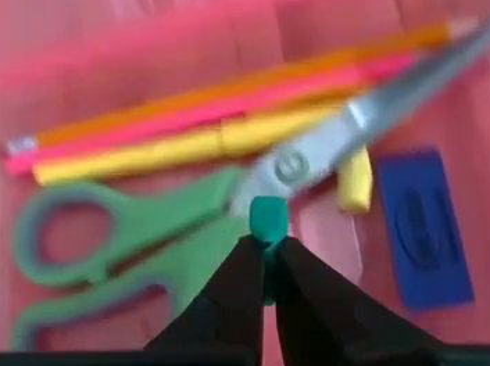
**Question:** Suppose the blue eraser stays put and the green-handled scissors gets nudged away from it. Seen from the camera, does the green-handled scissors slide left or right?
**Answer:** left

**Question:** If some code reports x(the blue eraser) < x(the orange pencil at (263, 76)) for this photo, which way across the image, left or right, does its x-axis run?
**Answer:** left

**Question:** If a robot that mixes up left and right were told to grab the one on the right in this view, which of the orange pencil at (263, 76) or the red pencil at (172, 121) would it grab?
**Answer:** the red pencil

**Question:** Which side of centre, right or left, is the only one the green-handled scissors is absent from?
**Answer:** right

